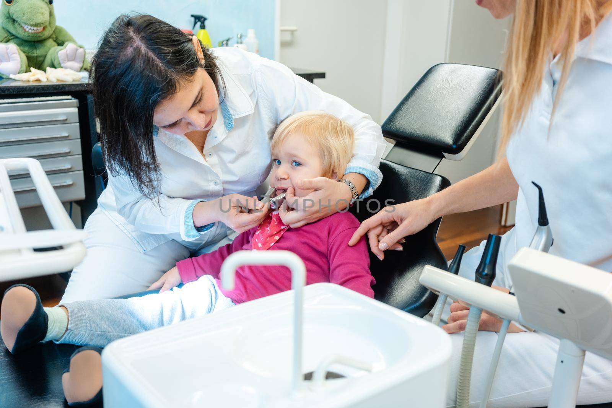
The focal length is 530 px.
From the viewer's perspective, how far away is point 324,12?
3.35 m

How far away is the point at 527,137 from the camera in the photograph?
1.02 meters

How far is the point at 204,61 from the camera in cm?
129

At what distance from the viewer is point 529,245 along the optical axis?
976mm

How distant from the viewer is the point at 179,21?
2875mm

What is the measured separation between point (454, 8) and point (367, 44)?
645 millimetres

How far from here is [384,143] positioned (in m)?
1.48

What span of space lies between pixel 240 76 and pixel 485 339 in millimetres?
905

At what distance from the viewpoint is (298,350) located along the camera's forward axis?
0.48 metres

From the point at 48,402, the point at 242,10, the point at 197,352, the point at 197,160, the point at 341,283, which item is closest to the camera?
the point at 197,352

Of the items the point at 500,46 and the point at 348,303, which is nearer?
the point at 348,303

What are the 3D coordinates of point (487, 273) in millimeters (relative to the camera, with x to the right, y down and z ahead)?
(254, 98, 745)

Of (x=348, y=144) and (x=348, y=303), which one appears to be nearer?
(x=348, y=303)

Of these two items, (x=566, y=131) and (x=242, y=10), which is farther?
(x=242, y=10)

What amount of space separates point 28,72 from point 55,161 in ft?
1.50

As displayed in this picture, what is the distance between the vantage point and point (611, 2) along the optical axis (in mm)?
838

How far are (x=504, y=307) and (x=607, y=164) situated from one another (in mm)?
390

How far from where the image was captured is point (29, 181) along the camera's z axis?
2125 mm

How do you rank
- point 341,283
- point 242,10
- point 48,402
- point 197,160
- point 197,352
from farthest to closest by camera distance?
point 242,10, point 197,160, point 341,283, point 48,402, point 197,352

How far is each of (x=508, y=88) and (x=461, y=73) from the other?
63cm

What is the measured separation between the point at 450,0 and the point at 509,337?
2643 millimetres

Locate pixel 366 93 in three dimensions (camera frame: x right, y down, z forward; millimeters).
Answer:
(422, -774, 3736)

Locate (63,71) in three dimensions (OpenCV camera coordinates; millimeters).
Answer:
(-1008, -550, 2221)
